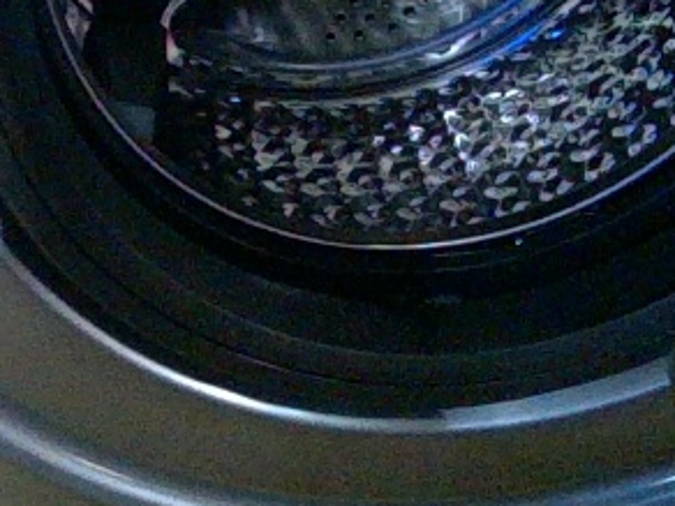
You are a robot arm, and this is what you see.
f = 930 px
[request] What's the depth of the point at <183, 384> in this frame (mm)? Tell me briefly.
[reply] About 371 millimetres from the camera.
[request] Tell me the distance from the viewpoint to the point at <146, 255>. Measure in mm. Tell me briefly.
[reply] 344 millimetres or so.
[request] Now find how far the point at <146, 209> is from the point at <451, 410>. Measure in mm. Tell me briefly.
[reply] ~155 millimetres
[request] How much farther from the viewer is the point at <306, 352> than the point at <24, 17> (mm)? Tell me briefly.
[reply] About 111 millimetres further away.
